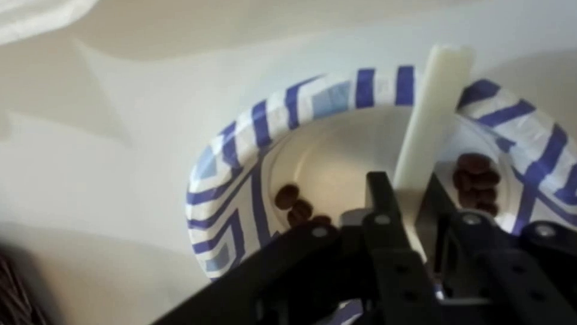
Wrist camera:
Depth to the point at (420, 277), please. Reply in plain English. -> From the viewpoint of this photo, the point at (420, 277) is 3.6 inches away.
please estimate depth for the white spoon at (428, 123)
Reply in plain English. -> In camera coordinates, the white spoon at (428, 123) has a depth of 5.1 inches.
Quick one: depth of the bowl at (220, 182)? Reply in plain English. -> The depth of the bowl at (220, 182) is 5.9 inches.
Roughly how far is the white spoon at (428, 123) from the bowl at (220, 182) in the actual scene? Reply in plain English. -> A straight line from the white spoon at (428, 123) to the bowl at (220, 182) would be 2.8 inches long.
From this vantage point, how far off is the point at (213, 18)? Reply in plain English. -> The point at (213, 18) has a depth from the camera of 5.9 inches.
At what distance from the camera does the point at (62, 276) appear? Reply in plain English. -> The point at (62, 276) appears at a camera distance of 11.2 inches.
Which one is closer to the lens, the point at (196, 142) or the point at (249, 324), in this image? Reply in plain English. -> Depth-wise, of the point at (196, 142) and the point at (249, 324), the nearer is the point at (249, 324).
